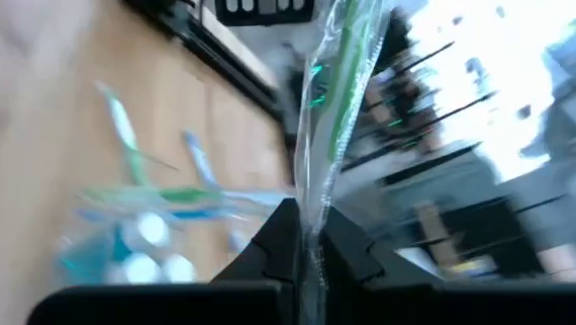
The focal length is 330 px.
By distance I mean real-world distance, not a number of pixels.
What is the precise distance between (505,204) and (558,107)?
1059 millimetres

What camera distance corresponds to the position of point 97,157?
314 mm

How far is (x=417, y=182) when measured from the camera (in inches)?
137.99

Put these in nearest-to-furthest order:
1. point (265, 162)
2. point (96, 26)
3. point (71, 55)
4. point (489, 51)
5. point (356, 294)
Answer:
1. point (356, 294)
2. point (71, 55)
3. point (96, 26)
4. point (265, 162)
5. point (489, 51)

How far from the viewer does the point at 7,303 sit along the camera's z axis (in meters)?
0.210

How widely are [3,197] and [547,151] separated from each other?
4.067 meters

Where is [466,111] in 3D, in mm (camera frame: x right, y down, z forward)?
(1816, -517, 3396)

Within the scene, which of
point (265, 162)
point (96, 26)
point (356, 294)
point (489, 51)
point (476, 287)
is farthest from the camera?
point (489, 51)

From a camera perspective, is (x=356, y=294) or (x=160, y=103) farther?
(x=160, y=103)

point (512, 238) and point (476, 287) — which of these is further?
point (512, 238)

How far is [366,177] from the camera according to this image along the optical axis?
11.973 ft

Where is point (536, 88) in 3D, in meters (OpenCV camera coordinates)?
(2.419, -0.721, 3.263)

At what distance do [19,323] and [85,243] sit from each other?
7.1 cm

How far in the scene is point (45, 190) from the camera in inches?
10.21

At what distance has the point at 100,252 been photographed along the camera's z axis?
278 mm

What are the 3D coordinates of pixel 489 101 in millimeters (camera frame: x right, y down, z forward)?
(2021, -610, 3344)

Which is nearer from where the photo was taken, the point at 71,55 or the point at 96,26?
the point at 71,55

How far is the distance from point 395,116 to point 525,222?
5.026 feet

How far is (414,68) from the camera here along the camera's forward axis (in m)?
3.487

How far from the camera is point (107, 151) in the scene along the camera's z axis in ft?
1.073

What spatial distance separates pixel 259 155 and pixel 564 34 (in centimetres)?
387.6

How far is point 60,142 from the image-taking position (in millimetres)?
287

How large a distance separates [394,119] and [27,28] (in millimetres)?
3531
